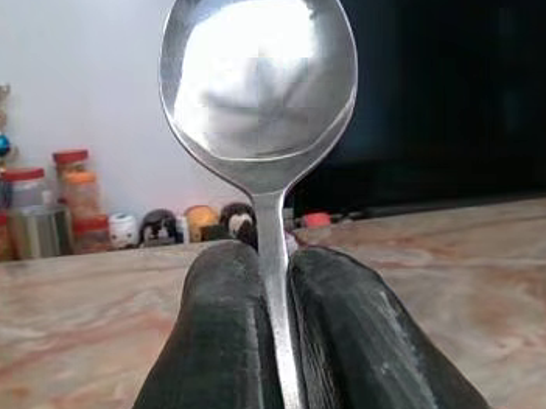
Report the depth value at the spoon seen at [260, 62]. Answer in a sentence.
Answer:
That's 0.126 metres.
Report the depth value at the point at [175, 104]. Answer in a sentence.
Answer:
That's 0.124 metres.
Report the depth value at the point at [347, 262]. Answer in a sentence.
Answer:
That's 0.091 metres.
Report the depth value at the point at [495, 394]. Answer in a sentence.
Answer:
That's 0.475 metres.
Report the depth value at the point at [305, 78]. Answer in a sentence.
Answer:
That's 0.126 metres.
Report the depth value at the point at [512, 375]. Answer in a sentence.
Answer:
That's 0.502 metres.
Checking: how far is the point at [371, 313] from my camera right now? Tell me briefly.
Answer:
Maybe 0.075 metres.
